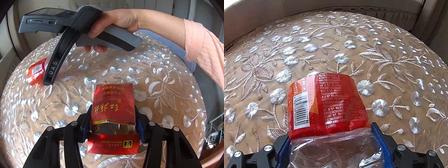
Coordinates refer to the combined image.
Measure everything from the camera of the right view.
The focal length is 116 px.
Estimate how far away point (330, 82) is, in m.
0.112
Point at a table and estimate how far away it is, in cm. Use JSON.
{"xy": [297, 47], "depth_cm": 20.0}
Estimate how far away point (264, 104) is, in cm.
14.0
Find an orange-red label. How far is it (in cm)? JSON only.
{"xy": [325, 108], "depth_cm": 9.8}
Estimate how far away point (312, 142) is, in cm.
8.3
